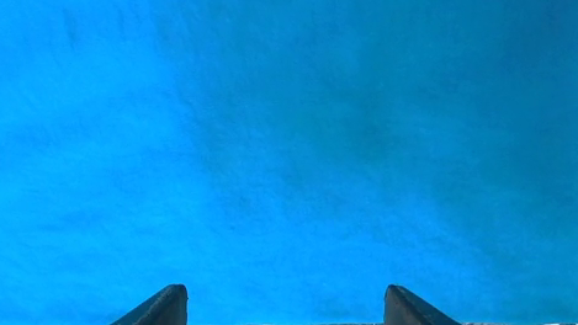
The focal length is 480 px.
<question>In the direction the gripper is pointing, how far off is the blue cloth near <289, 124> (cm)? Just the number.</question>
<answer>6.0</answer>
